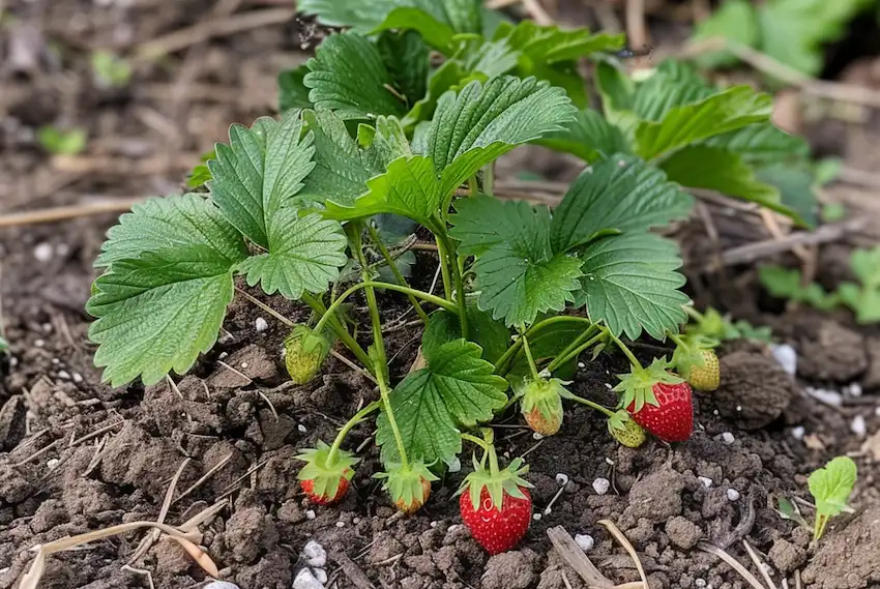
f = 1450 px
how about the small weed seedling seen at [824, 495], is it farther than 30 centimeters from the camera
Answer in JSON.
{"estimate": true}
Let me know the depth of the green leaf seen at [163, 288]. Measure in cm. Answer in JSON.
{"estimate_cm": 53}
The surface at [616, 245] or the surface at [743, 274]: which one is nearer the camera? Answer in JSON.
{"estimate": "surface at [616, 245]"}
Need depth of the ripe red strawberry seen at [496, 505] from the camera. Measure in cm. Answer in JSON.
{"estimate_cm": 51}
What is the true 3D distance from the green leaf seen at [163, 288] to the surface at [564, 478] in cm? Answer in JSON.
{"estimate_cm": 17}
depth of the unripe green strawberry seen at [304, 353]
Measure in cm. Answer in JSON.
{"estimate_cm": 53}
Work out how far the surface at [564, 478] is from the camera's viewpoint. Measure in cm. Answer in JSON.
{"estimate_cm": 56}
